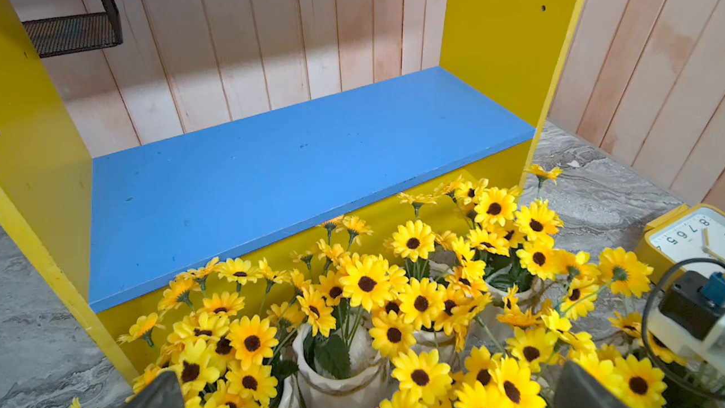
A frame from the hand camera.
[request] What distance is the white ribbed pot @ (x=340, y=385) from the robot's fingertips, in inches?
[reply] about 9.3 in
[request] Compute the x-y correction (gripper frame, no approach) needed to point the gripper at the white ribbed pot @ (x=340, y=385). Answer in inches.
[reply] left by 0.9 in, down by 7.7 in
